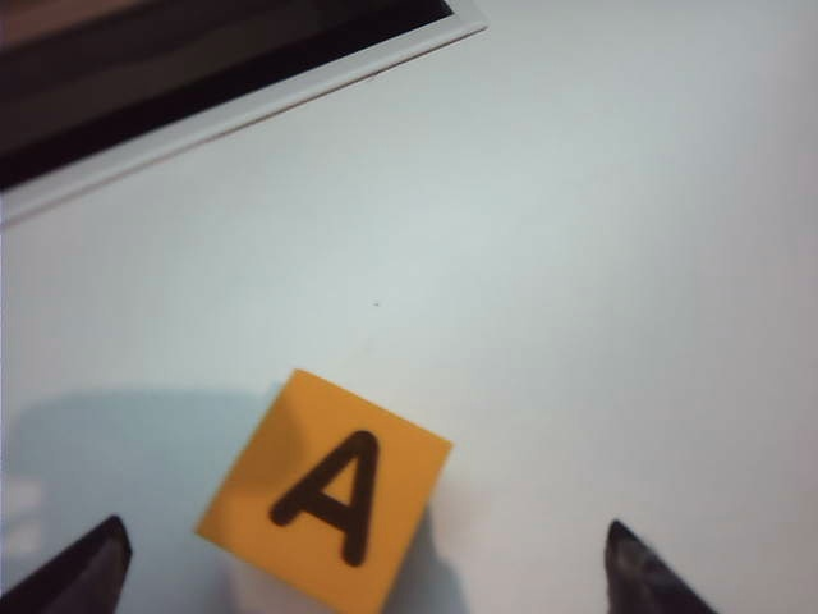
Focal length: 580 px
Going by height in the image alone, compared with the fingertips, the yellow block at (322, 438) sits higher.
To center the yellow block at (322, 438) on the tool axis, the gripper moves 0.6 inches left and 0.9 inches down.
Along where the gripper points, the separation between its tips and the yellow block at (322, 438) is 2.0 inches.
